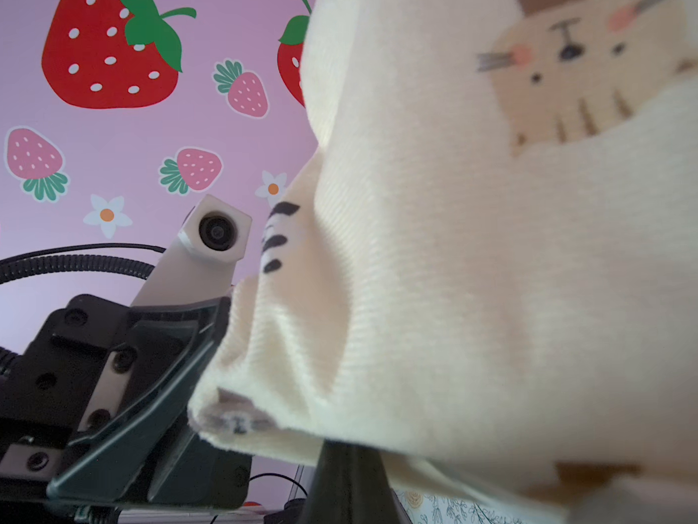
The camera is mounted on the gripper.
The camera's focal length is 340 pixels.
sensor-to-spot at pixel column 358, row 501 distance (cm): 7
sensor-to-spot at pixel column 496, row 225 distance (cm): 6
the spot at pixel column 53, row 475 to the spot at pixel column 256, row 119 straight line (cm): 56
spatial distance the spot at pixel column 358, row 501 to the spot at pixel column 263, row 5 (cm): 70
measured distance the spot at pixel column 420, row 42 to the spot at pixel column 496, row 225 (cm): 4
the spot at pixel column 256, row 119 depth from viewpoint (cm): 59
